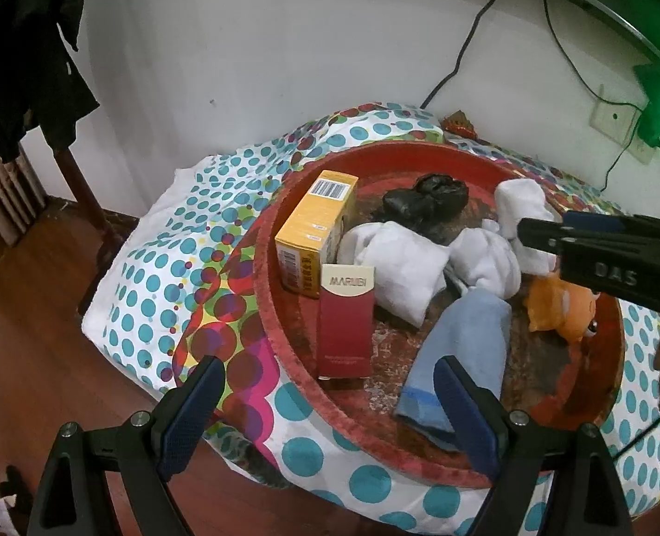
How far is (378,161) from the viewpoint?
289mm

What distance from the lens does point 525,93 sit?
1.028 feet

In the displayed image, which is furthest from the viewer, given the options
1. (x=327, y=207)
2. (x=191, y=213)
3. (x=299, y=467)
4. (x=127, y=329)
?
(x=191, y=213)

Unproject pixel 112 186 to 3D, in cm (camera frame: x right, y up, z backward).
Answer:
(-92.9, 36.3, -92.2)

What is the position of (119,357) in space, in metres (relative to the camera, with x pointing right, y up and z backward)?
(-0.298, -0.123, -0.309)

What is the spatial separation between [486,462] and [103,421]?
43.14 inches

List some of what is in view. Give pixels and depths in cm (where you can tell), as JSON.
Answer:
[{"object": "orange plush toy", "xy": [561, 309], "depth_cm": 15.4}, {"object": "blue sock", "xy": [460, 350]}, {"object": "yellow box", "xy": [317, 229], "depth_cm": 17.6}, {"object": "red MARUBI box", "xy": [347, 322], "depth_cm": 14.7}, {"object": "dark chair leg", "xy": [84, 188]}, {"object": "round red tray", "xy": [278, 336], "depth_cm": 14.4}]

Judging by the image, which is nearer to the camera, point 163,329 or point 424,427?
point 424,427

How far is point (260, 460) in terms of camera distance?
0.337m

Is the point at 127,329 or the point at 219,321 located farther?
the point at 127,329

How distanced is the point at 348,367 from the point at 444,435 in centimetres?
7.0

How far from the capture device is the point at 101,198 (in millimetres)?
1036

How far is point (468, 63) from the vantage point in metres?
0.322

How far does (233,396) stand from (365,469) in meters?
0.093

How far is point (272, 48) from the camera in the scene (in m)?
0.404

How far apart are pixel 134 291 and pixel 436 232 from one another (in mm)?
388

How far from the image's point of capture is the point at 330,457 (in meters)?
0.138

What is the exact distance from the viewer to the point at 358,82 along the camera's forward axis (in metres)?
0.418
